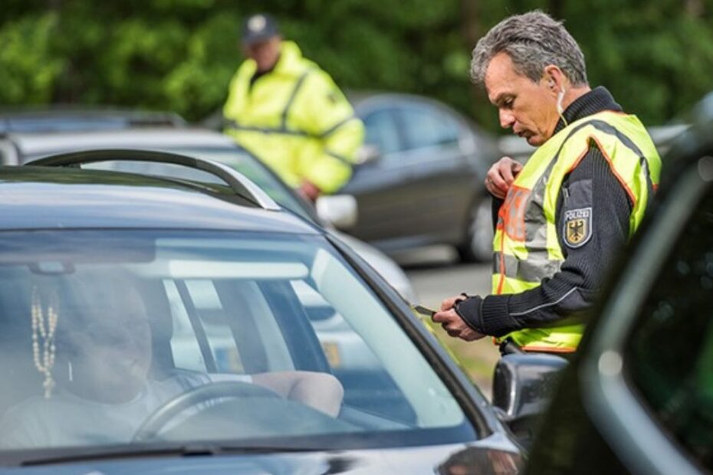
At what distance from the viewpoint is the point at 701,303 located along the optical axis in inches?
180

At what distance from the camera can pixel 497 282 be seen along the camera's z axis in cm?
905

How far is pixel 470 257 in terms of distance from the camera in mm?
30822

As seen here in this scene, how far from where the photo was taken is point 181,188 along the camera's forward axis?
8622 millimetres

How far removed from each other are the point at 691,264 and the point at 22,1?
32.1m

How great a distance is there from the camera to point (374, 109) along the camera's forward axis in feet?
94.4

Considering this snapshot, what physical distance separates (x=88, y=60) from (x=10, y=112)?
1443 cm

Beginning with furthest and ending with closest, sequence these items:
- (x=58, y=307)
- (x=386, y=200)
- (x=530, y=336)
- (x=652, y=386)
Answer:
(x=386, y=200) > (x=530, y=336) > (x=58, y=307) > (x=652, y=386)

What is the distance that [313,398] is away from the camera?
761 centimetres

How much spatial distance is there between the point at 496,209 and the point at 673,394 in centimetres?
482

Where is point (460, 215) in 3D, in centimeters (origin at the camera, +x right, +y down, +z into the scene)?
(89, -19, 3035)

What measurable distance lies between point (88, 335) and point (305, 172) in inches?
455

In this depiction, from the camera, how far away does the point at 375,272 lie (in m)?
8.33

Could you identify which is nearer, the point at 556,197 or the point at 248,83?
the point at 556,197

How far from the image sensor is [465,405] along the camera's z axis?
7.46 m

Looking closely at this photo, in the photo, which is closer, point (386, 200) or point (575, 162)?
point (575, 162)

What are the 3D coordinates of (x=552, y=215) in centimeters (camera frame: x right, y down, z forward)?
(48, -5, 865)

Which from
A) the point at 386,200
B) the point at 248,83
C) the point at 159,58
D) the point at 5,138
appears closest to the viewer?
the point at 5,138

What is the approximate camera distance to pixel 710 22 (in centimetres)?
4608

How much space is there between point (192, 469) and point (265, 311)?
158 centimetres

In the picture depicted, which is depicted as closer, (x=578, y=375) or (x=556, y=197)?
(x=578, y=375)

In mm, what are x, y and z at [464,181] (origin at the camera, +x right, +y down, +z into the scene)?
(938, -480, 30458)

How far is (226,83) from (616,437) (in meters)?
29.4
